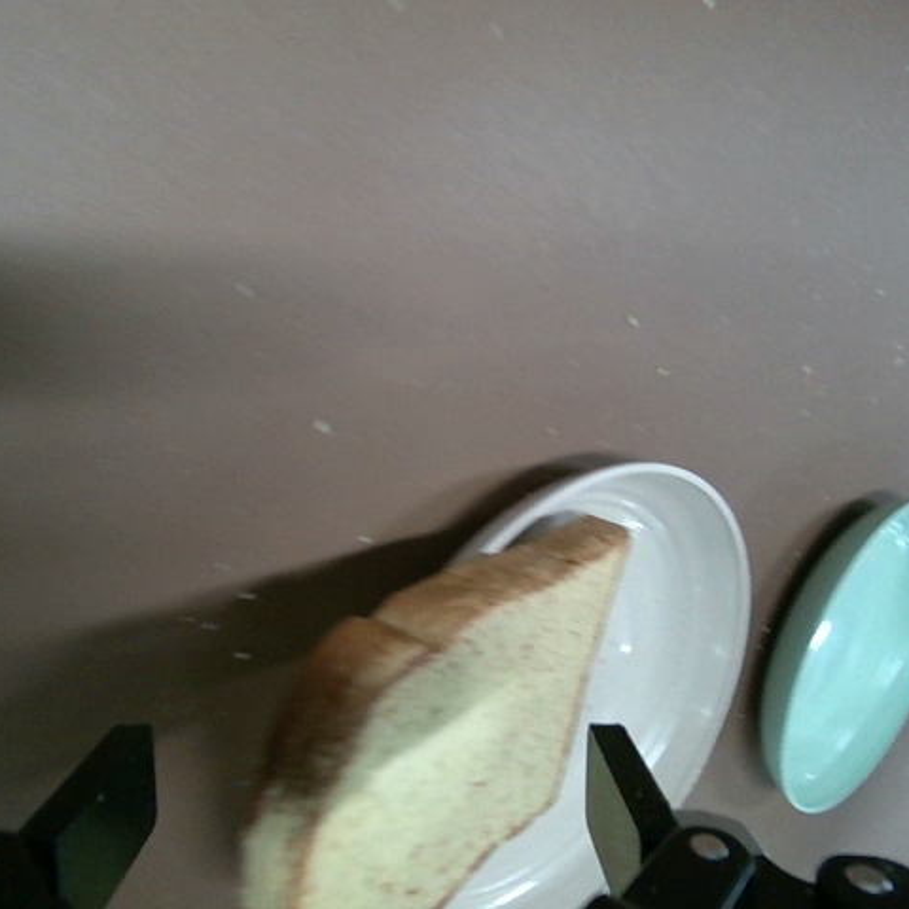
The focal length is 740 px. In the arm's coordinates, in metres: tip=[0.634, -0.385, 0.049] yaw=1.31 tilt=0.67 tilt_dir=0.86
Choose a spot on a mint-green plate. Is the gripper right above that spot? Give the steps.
Mint-green plate: pixel (860, 635)
Spot straight below the gripper: (372, 739)
Offset right in the image ~ 0.390 m
Offset up in the image ~ -0.159 m, ignoring height (the point only appears above the landing spot because of the viewpoint)
Image right, in the arm's axes = (cos(yaw), sin(yaw)) = (cos(1.31), sin(1.31)) = (0.258, 0.966)
Image up, in the arm's axes = (-sin(yaw), cos(yaw)) = (-0.966, 0.258)
Move = offset right * image right + offset up * image up = 0.390 * (0.258, 0.966) + (-0.159) * (-0.966, 0.258) = (0.254, 0.336) m
Goal = tip + move = (0.634, -0.385) + (0.254, 0.336) = (0.888, -0.049) m
Length of the move = sqrt(0.254**2 + 0.336**2) = 0.421 m
Lined up (within 0.02 m)? 0.421 >= 0.02, so no
